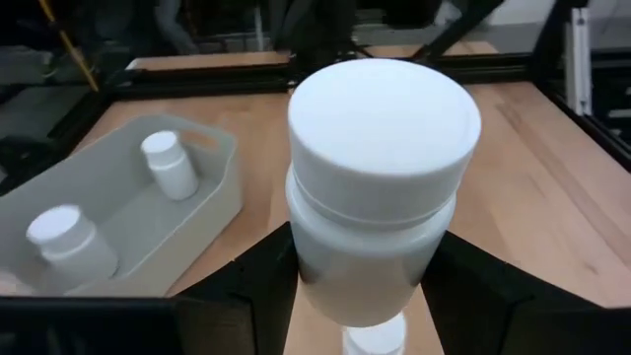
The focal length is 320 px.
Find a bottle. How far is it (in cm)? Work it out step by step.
Position in the image: (163, 149)
Endpoints: (154, 133), (186, 197)
Apparent span = √((186 − 154)² + (197 − 133)²) = 72 px
Real span ≈ 7.7 cm
Distance from the camera = focal length × real span ÷ apparent span = 320 × 7.7 ÷ 72 = 34.2 cm
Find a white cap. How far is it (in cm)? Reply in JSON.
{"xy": [385, 116], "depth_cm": 5.9}
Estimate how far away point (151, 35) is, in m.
1.97
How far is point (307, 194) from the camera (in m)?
0.07
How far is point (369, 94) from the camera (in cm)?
6.3
